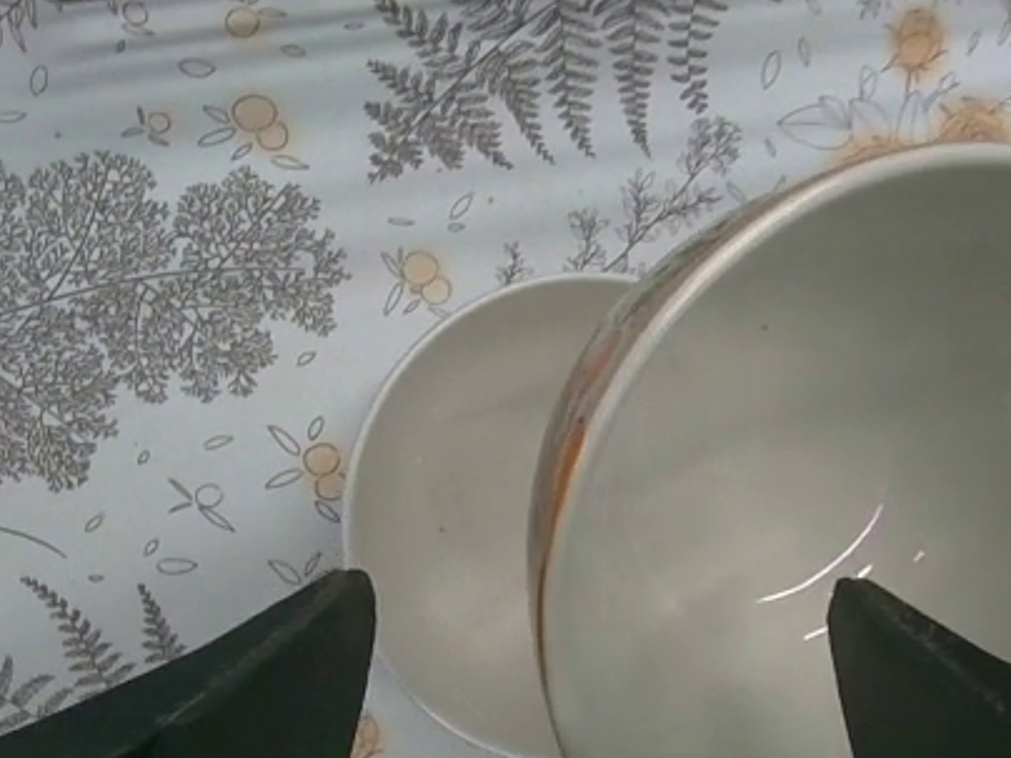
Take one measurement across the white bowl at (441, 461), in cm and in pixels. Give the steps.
Physical size ≈ 9.9 cm
Opposite edges: (437, 716), (502, 290)
Size in the image = sqrt((502 - 437)^2 + (716 - 290)^2) = 431 px
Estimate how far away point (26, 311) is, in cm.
25.2
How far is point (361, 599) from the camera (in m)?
0.147
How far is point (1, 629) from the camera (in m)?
0.255
